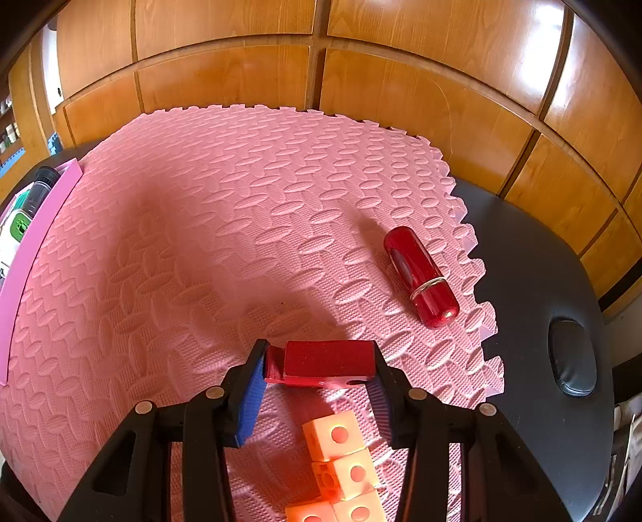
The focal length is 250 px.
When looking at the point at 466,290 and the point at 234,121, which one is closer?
the point at 466,290

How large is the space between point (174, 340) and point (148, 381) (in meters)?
0.030

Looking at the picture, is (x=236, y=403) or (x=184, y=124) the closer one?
(x=236, y=403)

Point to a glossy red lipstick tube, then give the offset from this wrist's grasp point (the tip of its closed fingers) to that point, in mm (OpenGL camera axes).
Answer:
[421, 276], offset (62, 39, -8)

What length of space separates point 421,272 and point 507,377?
105mm

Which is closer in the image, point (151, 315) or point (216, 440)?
point (216, 440)

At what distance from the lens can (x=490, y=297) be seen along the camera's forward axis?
16.6 cm

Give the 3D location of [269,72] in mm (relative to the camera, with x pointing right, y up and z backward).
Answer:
(-74, 332, -285)

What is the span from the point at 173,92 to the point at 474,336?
57.8 cm

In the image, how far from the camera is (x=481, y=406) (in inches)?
2.47

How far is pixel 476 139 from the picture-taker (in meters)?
0.298

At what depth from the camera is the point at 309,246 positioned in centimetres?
16.9

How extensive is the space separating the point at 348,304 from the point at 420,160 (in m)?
0.242

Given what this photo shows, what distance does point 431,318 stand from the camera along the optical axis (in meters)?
0.132

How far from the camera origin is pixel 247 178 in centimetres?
20.8

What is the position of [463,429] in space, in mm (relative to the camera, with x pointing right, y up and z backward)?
(48, -49, -60)

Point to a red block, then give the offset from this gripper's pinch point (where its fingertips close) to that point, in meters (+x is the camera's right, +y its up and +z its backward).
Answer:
(326, 361), offset (0.003, 0.005, 0.036)

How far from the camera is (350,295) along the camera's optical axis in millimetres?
151

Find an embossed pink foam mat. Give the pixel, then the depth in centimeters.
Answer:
(240, 200), 19.0 centimeters

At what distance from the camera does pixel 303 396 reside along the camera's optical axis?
0.376 ft
